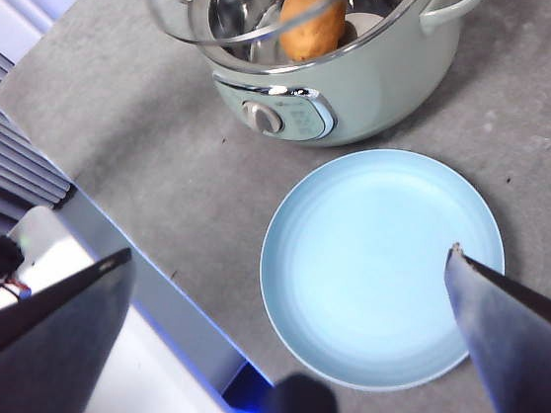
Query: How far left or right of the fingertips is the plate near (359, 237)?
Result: right 0.061 m
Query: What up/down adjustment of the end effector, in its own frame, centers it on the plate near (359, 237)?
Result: down 0.125 m
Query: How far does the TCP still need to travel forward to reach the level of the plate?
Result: 0.236 m
